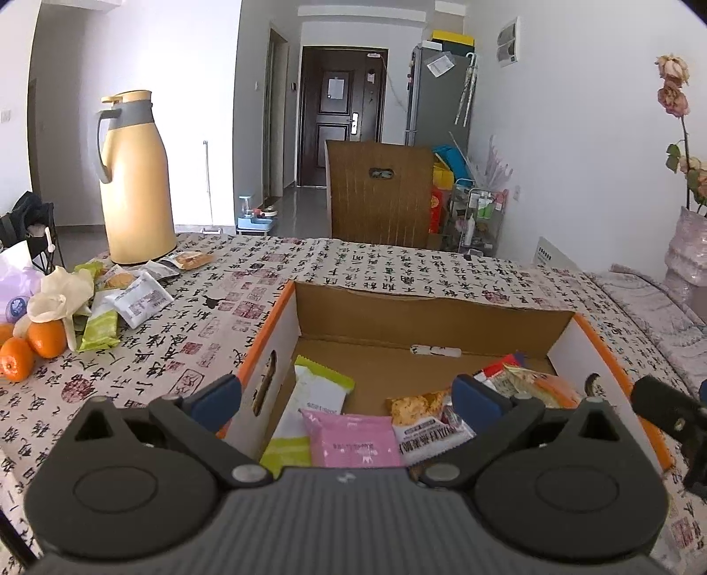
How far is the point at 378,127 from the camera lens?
162.27 inches

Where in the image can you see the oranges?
(34, 343)

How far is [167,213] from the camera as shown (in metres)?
0.526

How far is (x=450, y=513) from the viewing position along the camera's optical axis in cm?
4.7

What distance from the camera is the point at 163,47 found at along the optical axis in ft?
6.117

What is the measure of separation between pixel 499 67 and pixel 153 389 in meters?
2.591

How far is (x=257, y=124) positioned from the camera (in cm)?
278.6

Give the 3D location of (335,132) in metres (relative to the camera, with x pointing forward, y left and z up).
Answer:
(4.177, 0.177, 2.262)

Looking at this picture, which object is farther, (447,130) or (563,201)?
(447,130)

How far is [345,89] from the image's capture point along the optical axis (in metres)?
3.889

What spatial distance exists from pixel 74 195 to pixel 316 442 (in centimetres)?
390.2

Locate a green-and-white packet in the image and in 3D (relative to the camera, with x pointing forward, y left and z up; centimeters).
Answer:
(309, 398), at (25.5, 3.0, -8.2)

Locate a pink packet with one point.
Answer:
(353, 442)

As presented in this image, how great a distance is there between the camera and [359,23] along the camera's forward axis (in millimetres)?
3291

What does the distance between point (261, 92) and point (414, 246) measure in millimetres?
2585

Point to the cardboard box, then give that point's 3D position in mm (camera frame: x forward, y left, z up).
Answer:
(423, 327), at (341, -80, -33)

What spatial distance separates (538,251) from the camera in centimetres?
138.6

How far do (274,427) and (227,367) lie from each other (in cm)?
9.3

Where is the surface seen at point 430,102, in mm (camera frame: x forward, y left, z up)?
(2465, -715, 1679)

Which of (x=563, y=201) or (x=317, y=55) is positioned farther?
(x=317, y=55)

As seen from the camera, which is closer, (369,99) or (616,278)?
(616,278)
